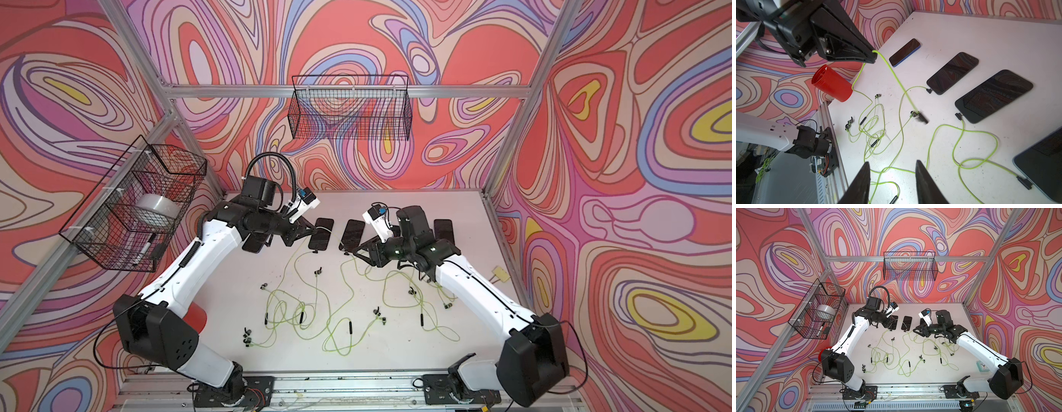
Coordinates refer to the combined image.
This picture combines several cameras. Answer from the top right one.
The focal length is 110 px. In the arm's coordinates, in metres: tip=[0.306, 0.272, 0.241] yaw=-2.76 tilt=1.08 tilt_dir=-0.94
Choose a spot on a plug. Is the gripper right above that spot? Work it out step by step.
Plug: at (922, 117)
Where the gripper would land: (935, 175)
Offset right in the picture ~ -0.012 m
Offset up in the picture ~ 0.143 m
Picture right, in the arm's axes = (cos(yaw), sin(yaw)) = (cos(-2.76), sin(-2.76)) = (-0.928, -0.372)
Picture up, in the arm's axes = (-sin(yaw), cos(yaw)) = (0.372, -0.928)
Move = offset right * picture right + offset up * picture up = -0.012 * (-0.928, -0.372) + 0.143 * (0.372, -0.928) = (0.064, -0.128) m
Target = tip + move = (0.306, 0.272) + (0.064, -0.128) = (0.370, 0.144) m
Length of the move = sqrt(0.064**2 + (-0.128)**2) = 0.143 m
Lined up (within 0.02 m)? 0.143 >= 0.02, so no
